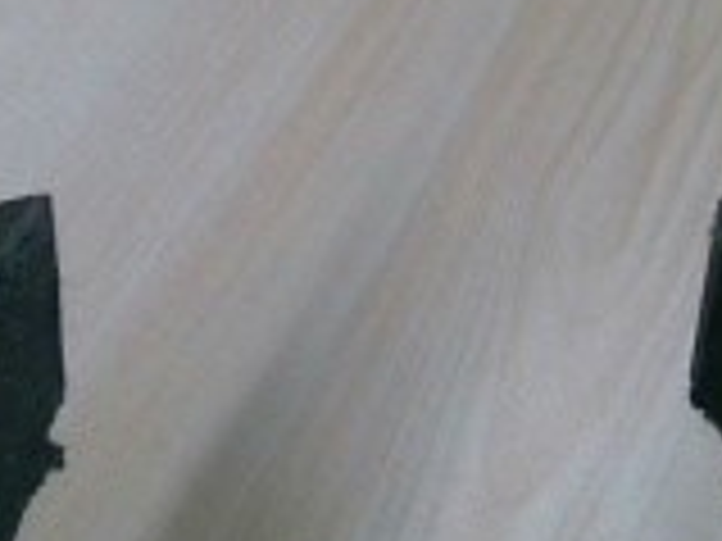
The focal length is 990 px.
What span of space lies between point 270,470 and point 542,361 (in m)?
0.05

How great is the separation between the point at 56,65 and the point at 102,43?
0.033 feet

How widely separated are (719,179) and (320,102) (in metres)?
0.09

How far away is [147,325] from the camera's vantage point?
6.44 inches

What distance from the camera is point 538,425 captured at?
17.6 cm

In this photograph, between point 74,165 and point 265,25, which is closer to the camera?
point 74,165

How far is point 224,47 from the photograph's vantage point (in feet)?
0.62

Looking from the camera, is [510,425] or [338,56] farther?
[338,56]

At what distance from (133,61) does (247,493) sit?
0.08 metres

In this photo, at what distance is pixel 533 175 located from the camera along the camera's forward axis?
0.647 feet

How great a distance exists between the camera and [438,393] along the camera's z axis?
0.17 meters

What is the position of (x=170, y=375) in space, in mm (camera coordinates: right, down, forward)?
(-31, 17, 161)

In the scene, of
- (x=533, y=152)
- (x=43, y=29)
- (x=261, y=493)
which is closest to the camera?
(x=261, y=493)

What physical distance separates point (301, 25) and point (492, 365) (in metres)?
0.08

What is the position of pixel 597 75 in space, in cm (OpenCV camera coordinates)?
(5.0, -4.2, 21.2)

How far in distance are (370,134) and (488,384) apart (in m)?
0.05

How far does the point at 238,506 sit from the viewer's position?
0.514ft

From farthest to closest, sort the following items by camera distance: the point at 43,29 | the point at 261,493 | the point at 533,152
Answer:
the point at 533,152
the point at 43,29
the point at 261,493

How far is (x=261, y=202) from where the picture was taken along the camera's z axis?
0.584 ft

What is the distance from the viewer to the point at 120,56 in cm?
18.2

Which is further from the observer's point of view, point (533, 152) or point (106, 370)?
point (533, 152)

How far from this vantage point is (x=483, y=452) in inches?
6.76

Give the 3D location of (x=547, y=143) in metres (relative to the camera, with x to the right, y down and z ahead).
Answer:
(0.037, -0.026, 0.201)
